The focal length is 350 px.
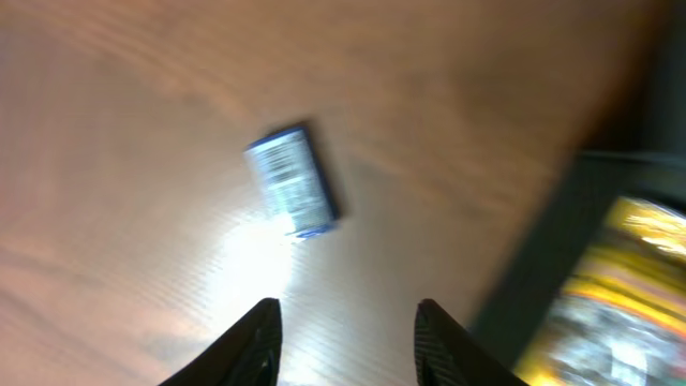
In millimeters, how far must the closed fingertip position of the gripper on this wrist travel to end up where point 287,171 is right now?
156

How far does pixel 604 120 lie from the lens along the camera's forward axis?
230 mm

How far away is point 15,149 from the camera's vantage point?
0.936ft

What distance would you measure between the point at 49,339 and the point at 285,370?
222 mm

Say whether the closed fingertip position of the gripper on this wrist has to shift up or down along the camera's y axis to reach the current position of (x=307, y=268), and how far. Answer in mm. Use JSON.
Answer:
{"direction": "down", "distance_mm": 25}

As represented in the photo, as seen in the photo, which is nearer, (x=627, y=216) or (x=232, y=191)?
(x=627, y=216)

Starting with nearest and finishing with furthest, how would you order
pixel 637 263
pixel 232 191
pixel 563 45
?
pixel 637 263, pixel 563 45, pixel 232 191

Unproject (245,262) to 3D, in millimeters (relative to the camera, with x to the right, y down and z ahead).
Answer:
(-80, 55, 279)

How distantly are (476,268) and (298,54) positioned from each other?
7.96 inches

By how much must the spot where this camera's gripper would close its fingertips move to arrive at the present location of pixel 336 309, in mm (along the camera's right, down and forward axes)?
(-6, 59, 182)

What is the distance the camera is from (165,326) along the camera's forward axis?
0.981 ft

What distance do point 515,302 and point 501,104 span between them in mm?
136

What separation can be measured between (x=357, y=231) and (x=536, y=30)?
182 mm

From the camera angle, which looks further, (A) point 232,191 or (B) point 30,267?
(B) point 30,267

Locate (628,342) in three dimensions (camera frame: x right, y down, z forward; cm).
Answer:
(16.4, 8.7, 20.0)

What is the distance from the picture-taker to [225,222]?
0.275 metres

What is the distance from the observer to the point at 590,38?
222 mm

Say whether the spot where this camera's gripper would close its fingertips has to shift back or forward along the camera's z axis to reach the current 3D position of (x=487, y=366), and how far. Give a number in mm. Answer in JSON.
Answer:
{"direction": "back", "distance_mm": 36}

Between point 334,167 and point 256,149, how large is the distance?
57mm

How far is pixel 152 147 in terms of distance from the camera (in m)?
0.271

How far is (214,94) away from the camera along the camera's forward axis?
25.8 centimetres

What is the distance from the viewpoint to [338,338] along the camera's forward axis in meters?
0.281

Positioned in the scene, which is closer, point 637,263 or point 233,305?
point 637,263

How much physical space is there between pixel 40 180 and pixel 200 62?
175 millimetres

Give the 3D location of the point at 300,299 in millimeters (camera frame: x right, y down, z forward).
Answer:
(-36, 85, 279)

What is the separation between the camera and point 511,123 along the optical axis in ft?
0.778

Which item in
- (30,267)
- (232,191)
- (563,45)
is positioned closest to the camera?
(563,45)
